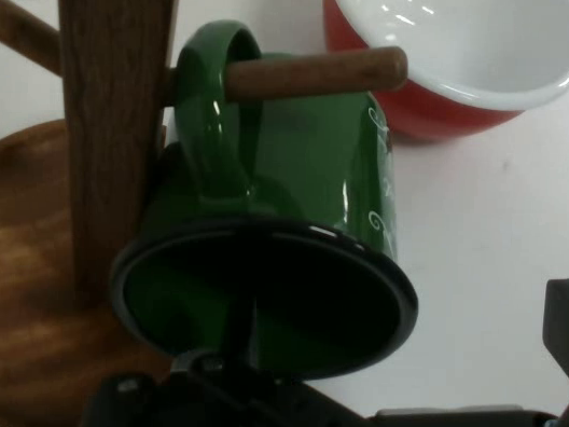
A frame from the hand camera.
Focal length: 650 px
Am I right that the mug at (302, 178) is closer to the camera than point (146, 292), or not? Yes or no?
yes

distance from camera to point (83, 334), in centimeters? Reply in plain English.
In camera coordinates, point (83, 334) has a depth of 27.1 centimeters.

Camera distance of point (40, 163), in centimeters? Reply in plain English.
The z-distance from the camera to point (40, 163) is 30.6 centimeters.

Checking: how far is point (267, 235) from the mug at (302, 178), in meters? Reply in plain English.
The distance from point (267, 235) to the mug at (302, 178) is 0.020 meters.

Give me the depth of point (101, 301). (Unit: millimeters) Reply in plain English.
Point (101, 301) lies at roughly 279 millimeters from the camera.

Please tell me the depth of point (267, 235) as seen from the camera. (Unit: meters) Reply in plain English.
Measured from the camera, point (267, 235) is 0.175 meters away.

